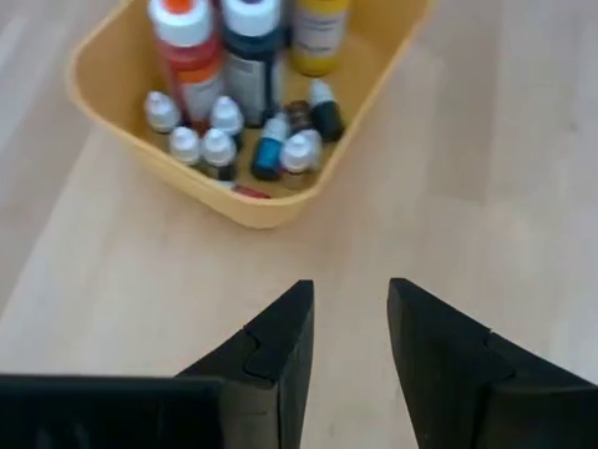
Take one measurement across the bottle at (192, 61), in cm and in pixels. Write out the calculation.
True span ≈ 3.4 cm
Edges: (161, 68), (221, 56)
Apparent span = sqrt((221 - 161)^2 + (68 - 56)^2) = 61 px
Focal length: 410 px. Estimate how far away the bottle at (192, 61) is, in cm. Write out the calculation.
Distance = focal length * true span / apparent span = 410 * 3.4 / 61 = 22.9 cm
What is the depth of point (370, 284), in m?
0.259
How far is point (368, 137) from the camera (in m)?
0.297
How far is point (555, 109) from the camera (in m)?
0.327
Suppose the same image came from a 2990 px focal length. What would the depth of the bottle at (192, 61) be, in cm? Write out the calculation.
Distance = focal length * true span / apparent span = 2990 * 3.4 / 61 = 166.7 cm
